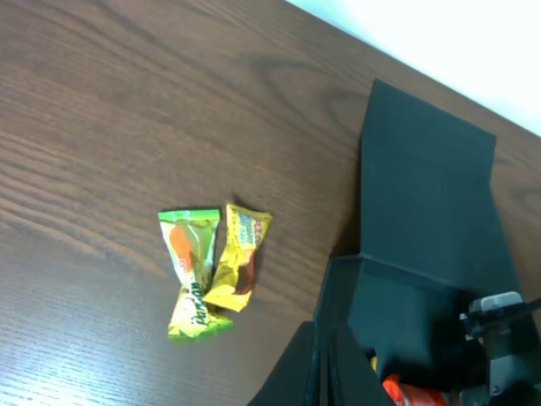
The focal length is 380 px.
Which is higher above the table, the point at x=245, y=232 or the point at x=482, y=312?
point at x=482, y=312
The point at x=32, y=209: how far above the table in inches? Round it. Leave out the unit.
0
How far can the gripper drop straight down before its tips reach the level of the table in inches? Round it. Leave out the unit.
12
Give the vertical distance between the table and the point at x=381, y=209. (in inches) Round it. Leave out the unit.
2
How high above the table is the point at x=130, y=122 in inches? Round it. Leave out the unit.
0
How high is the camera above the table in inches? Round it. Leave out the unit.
16
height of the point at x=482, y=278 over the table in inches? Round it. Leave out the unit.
3
